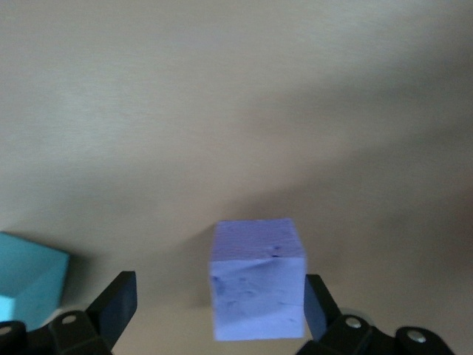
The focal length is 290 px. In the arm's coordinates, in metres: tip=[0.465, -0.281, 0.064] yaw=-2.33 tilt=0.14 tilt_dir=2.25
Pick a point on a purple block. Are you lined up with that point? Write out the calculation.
Purple block: pixel (259, 268)
Where the gripper would land: (222, 276)
Gap right in the picture ≈ 0.022 m
Gap up in the picture ≈ 0.006 m
Picture right, in the arm's axes = (cos(yaw), sin(yaw)) = (cos(-2.33), sin(-2.33)) = (-0.688, -0.725)
Picture up, in the arm's axes = (-sin(yaw), cos(yaw)) = (0.725, -0.688)
Move = gap right × picture right + gap up × picture up = 0.022 × (-0.688, -0.725) + 0.006 × (0.725, -0.688) = (-0.011, -0.020) m
Goal = tip + move = (0.465, -0.281) + (-0.011, -0.020) = (0.454, -0.301) m
Length of the move = √((-0.011)² + (-0.020)²) = 0.023 m
Lined up (within 0.02 m)? 0.023 ≥ 0.02, so no
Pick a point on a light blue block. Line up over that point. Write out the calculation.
Light blue block: pixel (33, 269)
Where the gripper would land: (222, 276)
Gap right in the picture ≈ -0.144 m
Gap up in the picture ≈ -0.012 m (measured parallel to the ground, though from here the point appears above the landing spot)
Picture right, in the arm's axes = (cos(yaw), sin(yaw)) = (cos(-2.33), sin(-2.33)) = (-0.688, -0.725)
Picture up, in the arm's axes = (-sin(yaw), cos(yaw)) = (0.725, -0.688)
Move = gap right × picture right + gap up × picture up = -0.144 × (-0.688, -0.725) + (-0.012) × (0.725, -0.688) = (0.090, 0.113) m
Goal = tip + move = (0.465, -0.281) + (0.090, 0.113) = (0.555, -0.168) m
Length of the move = √(0.090² + 0.113²) = 0.144 m
Lined up to begin with (within 0.02 m)? 0.144 ≥ 0.02, so no
